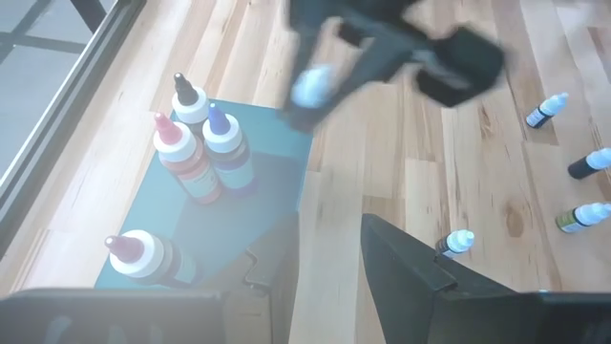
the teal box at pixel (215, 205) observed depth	302 mm
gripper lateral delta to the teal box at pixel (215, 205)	Left by 101 mm
